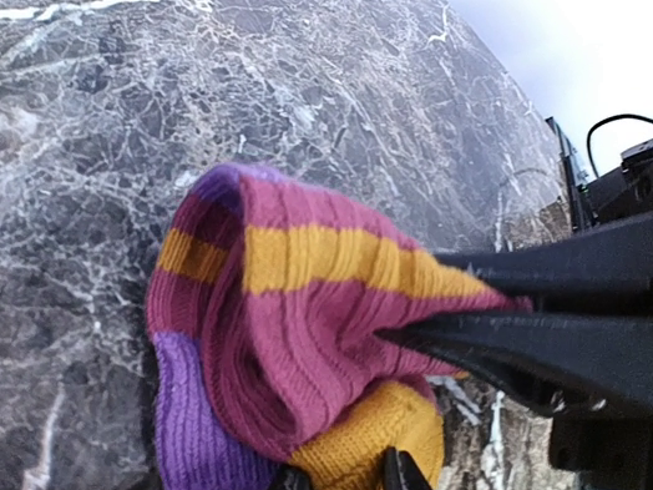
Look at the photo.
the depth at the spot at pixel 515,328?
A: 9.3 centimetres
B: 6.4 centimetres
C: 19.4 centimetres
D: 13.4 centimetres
A
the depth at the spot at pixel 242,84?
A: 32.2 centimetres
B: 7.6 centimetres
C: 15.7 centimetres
C
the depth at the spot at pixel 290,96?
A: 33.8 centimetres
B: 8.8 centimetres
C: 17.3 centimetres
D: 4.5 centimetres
C
